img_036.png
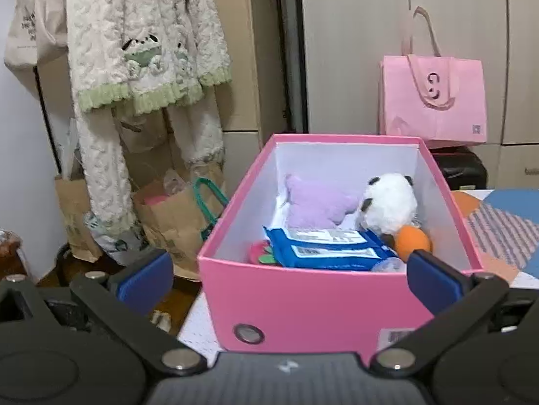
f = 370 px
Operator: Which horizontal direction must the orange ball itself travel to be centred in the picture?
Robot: left
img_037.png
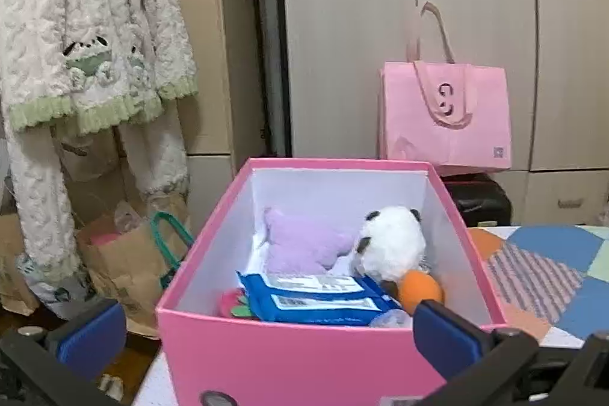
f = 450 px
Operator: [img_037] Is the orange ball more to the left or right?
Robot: right
